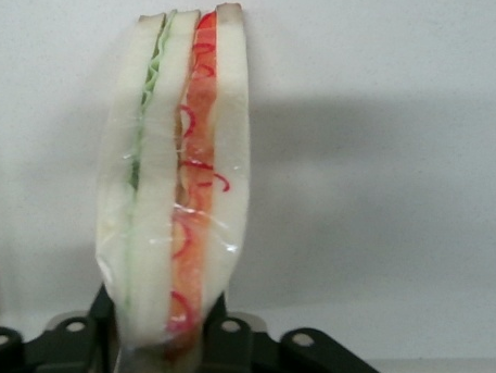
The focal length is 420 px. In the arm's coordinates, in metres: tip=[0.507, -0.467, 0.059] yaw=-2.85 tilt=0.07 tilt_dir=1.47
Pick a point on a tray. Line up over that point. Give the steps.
Tray: pixel (390, 54)
Going straight down, the gripper lands at: (166, 292)
Offset right in the image: about 0.100 m
Offset up in the image: about 0.089 m
Image right, in the arm's axes = (cos(yaw), sin(yaw)) = (cos(-2.85), sin(-2.85)) = (-0.958, -0.287)
Image up, in the arm's axes = (-sin(yaw), cos(yaw)) = (0.287, -0.958)
Move = offset right * image right + offset up * image up = 0.100 * (-0.958, -0.287) + 0.089 * (0.287, -0.958) = (-0.070, -0.114) m
New position = tip + move = (0.507, -0.467) + (-0.070, -0.114) = (0.437, -0.581) m
Length of the move = sqrt((-0.070)^2 + (-0.114)^2) = 0.134 m
Lined up to begin with (within 0.02 m)? 0.134 >= 0.02, so no
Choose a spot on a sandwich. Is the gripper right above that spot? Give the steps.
Sandwich: pixel (174, 218)
Going straight down, the gripper lands at: (166, 292)
Offset right in the image: about 0.006 m
Offset up in the image: about 0.042 m
Image right, in the arm's axes = (cos(yaw), sin(yaw)) = (cos(-2.85), sin(-2.85)) = (-0.958, -0.287)
Image up, in the arm's axes = (-sin(yaw), cos(yaw)) = (0.287, -0.958)
Move = offset right * image right + offset up * image up = 0.006 * (-0.958, -0.287) + 0.042 * (0.287, -0.958) = (0.006, -0.042) m
New position = tip + move = (0.507, -0.467) + (0.006, -0.042) = (0.513, -0.509) m
Length of the move = sqrt(0.006^2 + (-0.042)^2) = 0.042 m
Lined up (within 0.02 m)? 0.042 >= 0.02, so no
